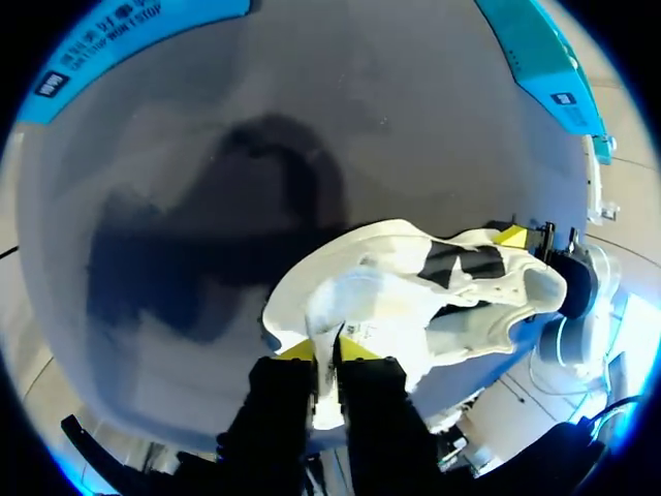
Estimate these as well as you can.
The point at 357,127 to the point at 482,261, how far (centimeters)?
15.0
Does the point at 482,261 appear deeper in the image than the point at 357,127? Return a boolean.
false
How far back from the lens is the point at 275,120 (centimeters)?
14.8
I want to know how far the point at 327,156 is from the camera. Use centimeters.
16.4
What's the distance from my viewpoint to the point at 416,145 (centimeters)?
17.5
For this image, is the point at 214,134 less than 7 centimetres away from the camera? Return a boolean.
false
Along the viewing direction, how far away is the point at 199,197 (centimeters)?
15.1
